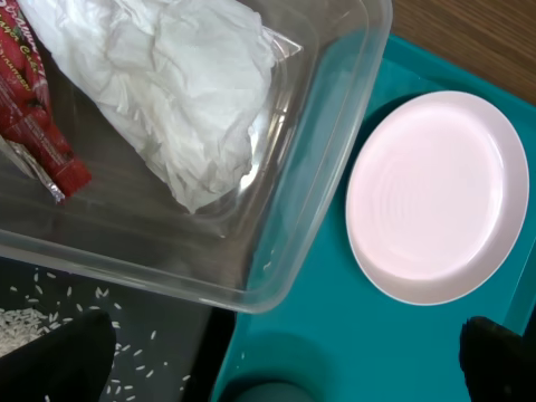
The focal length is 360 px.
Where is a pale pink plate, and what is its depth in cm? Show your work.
Pixel: (436, 210)
Edge pixels: (437, 93), (437, 303)
Apparent size = 303 - 93 = 210 px
Actual size ~ 19.1 cm
Depth = focal length * actual size / apparent size = 360 * 19.1 / 210 = 32.7 cm
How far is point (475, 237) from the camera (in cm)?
35.3
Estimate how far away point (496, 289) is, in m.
0.374
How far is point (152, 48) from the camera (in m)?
0.211
